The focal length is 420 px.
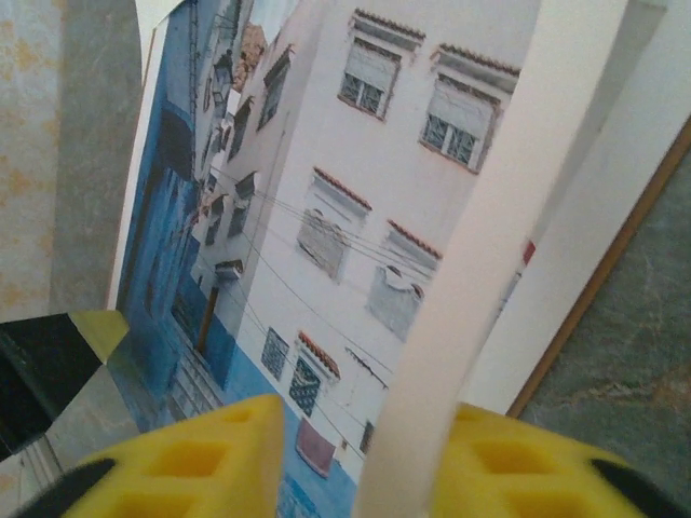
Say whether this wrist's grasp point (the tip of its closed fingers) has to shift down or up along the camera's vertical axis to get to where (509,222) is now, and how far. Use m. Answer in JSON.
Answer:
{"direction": "up", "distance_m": 0.042}

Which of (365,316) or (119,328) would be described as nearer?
(365,316)

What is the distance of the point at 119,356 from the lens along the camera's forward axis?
338 mm

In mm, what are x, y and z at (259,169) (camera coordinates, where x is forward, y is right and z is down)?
(207, -44, -42)

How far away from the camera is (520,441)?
0.07 m

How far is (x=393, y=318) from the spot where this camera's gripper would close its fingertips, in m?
0.06

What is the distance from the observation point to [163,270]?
0.28 meters

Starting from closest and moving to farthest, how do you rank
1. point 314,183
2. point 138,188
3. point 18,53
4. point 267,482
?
point 267,482 < point 314,183 < point 138,188 < point 18,53

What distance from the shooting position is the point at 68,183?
42.3 centimetres

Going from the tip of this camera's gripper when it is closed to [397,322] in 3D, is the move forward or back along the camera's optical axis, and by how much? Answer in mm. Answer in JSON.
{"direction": "forward", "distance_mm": 60}

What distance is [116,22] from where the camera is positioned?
32.9cm

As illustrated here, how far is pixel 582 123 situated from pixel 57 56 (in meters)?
0.58

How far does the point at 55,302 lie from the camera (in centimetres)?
46.4

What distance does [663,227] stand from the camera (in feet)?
0.34

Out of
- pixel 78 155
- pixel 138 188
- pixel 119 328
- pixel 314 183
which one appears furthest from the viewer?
pixel 78 155

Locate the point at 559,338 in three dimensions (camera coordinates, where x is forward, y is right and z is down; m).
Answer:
(0.117, 0.059, 0.023)

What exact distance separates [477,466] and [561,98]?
7.3 centimetres

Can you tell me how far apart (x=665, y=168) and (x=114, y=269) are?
35.8cm

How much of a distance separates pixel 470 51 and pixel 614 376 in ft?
0.34

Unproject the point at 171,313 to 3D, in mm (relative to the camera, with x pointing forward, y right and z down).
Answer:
(272, -116, 38)

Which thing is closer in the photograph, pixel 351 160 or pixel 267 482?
pixel 267 482

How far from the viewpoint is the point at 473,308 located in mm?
84

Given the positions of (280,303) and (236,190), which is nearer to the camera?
(280,303)

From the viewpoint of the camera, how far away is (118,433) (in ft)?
1.14

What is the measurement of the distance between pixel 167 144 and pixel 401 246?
0.19 meters

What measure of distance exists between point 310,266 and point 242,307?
5.7 cm

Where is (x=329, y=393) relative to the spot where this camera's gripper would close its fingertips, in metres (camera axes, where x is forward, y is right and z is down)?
(0.084, -0.009, 0.023)
